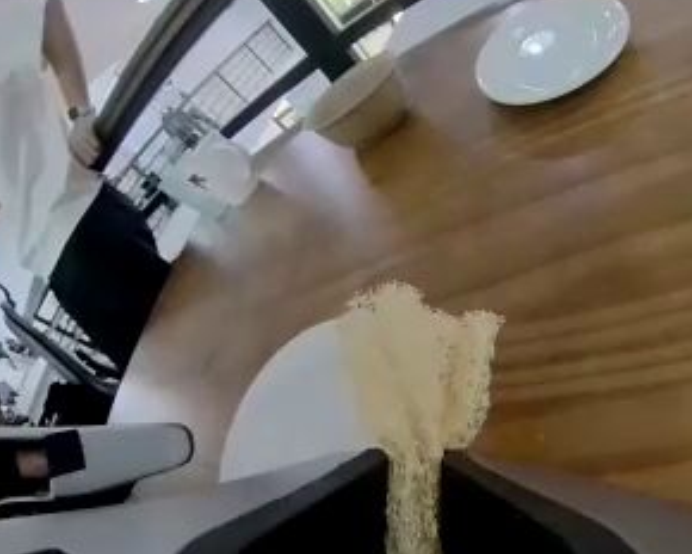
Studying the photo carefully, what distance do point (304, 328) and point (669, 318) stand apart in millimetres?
215

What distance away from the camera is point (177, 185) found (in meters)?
0.518

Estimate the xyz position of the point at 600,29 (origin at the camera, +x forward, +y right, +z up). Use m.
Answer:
(0.190, 0.175, 0.183)

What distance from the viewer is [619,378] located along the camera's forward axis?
0.104 meters

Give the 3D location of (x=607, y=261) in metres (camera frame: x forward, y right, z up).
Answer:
(0.128, 0.110, 0.007)

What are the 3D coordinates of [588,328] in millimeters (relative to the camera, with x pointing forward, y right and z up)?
(122, 94, -21)

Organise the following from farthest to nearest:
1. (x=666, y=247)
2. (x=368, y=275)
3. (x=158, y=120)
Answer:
(x=158, y=120) > (x=368, y=275) > (x=666, y=247)

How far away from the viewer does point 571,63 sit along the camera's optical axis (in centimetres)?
20.2

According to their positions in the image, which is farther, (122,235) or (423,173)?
(122,235)

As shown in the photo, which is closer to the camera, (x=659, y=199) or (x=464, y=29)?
(x=659, y=199)

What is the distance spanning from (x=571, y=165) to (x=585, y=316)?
91 millimetres

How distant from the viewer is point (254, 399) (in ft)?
0.761

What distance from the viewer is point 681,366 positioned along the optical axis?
0.294ft

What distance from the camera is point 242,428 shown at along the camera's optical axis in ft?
0.744

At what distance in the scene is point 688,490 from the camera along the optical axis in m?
0.071

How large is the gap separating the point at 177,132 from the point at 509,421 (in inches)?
182.25

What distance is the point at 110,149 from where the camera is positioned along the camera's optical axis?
2.579 feet

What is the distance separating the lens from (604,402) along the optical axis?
0.342ft

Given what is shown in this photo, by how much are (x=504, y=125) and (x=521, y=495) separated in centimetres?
23.0

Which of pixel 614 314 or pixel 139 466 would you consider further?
pixel 139 466

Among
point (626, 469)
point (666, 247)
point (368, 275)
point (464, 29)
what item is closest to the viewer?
point (626, 469)

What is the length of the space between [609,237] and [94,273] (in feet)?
3.285

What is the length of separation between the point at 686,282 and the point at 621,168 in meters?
0.073
